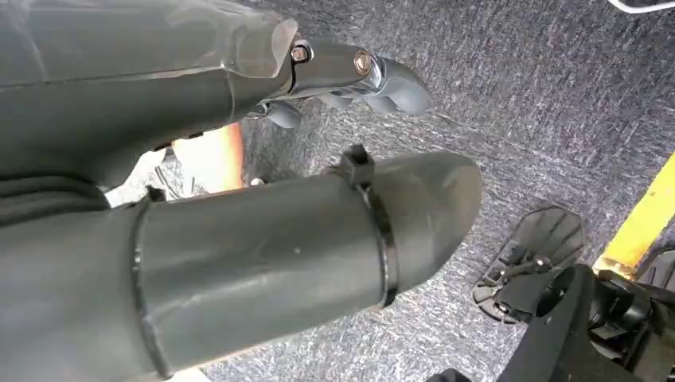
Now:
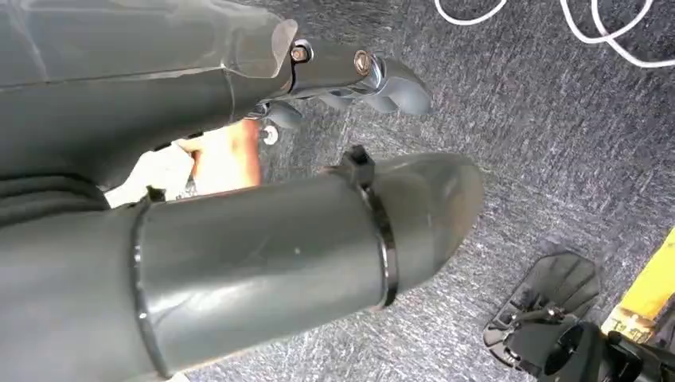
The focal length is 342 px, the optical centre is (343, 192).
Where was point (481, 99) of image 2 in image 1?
[467, 55]
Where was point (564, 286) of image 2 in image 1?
[551, 240]
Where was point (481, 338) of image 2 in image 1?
[470, 296]
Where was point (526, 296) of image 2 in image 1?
[514, 252]
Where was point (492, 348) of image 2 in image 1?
[481, 304]
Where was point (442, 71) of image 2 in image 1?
[427, 27]
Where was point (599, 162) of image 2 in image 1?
[586, 115]
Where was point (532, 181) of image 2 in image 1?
[519, 137]
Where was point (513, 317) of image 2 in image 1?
[501, 273]
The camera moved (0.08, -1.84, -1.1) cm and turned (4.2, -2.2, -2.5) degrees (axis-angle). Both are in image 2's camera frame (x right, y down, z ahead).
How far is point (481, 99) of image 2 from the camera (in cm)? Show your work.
Same point in image 1: (467, 55)
Lens distortion: small
With the camera's turn undone = (467, 55) rotated by (-4.2, 2.2, 2.5) degrees = (484, 87)
Parallax in y = 87 - 99 = -12 px
Pixels from centre = 87 - 192 = -105 px
Depth = (focal length * move down - pixels from centre * move ahead) / parallax = (342 * (-1.84) - (-105) * (-1.1)) / (-12) = (-629.28 - 115.5) / (-12) = -744.78 / (-12) = 62.1 cm
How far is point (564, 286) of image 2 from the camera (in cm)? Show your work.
Same point in image 1: (551, 240)
Lens distortion: small
With the camera's turn undone = (551, 240) rotated by (-4.2, 2.2, 2.5) degrees = (570, 277)
Parallax in y = 277 - 286 = -9 px, too small to triangulate
Depth ~ 57.5 cm
